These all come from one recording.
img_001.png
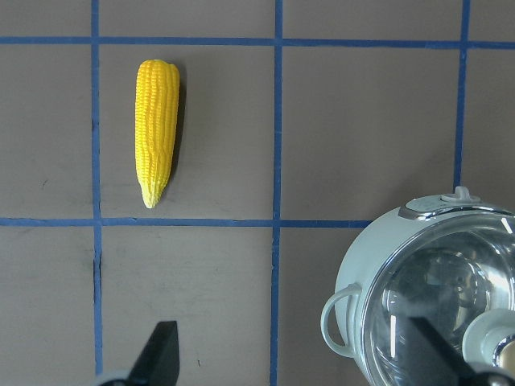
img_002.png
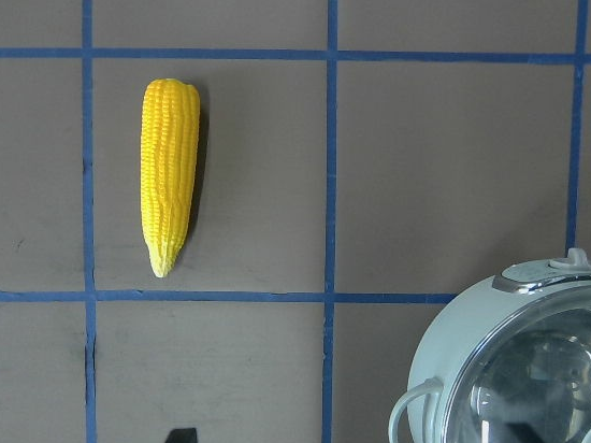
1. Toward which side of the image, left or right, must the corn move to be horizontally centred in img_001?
Right.
